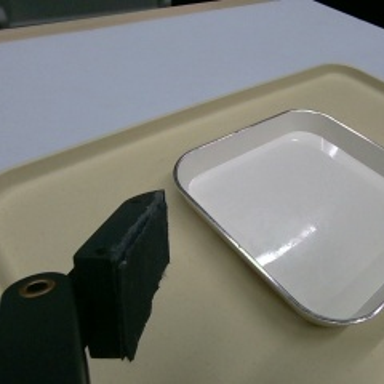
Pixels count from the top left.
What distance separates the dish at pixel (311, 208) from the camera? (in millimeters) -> 231 mm.
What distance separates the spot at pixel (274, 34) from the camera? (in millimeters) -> 469 mm.
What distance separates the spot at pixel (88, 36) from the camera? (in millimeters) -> 435 mm.
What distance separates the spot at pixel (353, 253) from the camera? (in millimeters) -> 204 mm.
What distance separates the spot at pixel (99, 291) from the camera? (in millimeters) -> 71 mm.
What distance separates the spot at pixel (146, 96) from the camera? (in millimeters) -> 339 mm.
